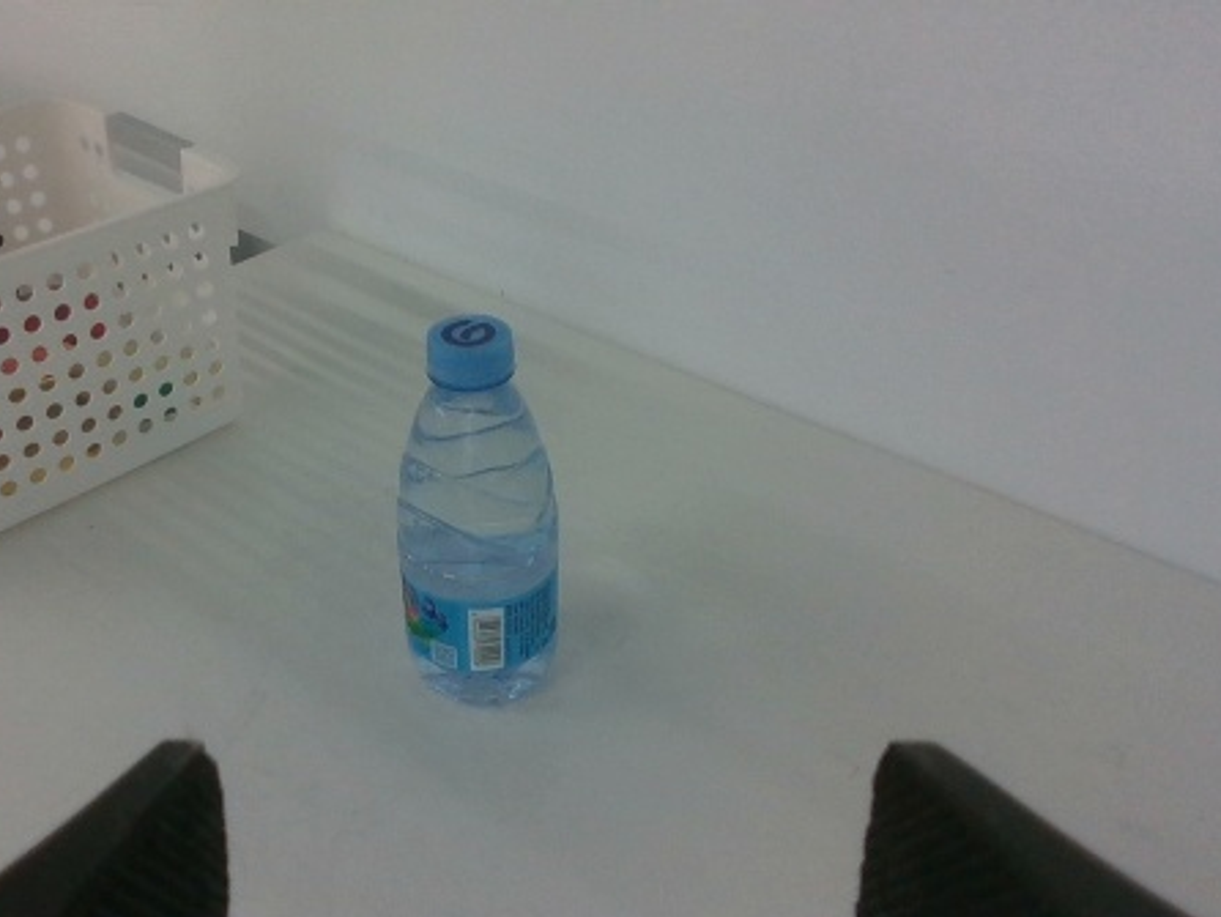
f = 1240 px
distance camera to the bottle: 17.3 inches.
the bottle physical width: 2.4 inches.
